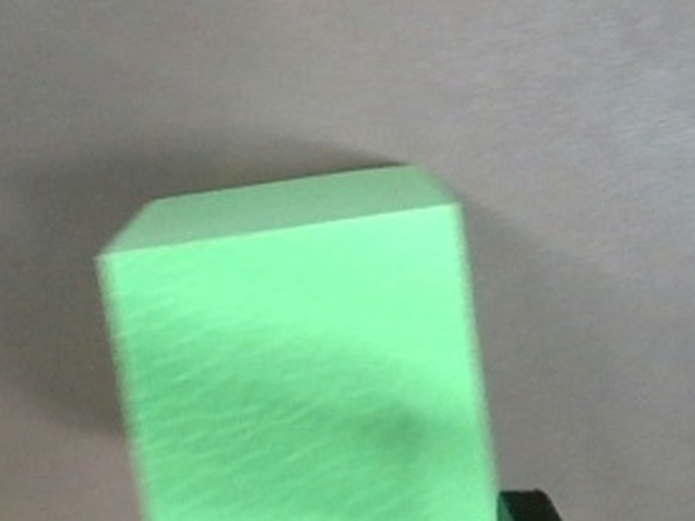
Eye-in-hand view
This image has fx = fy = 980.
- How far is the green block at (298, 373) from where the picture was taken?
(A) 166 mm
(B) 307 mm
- (A)
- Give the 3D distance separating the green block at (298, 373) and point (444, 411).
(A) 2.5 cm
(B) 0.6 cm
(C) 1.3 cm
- (A)
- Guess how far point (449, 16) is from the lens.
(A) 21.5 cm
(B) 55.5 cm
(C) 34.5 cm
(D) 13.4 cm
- (A)
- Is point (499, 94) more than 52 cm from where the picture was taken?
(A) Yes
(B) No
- (B)
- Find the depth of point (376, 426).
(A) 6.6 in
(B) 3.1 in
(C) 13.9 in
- (A)
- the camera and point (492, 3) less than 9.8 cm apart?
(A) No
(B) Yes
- (A)
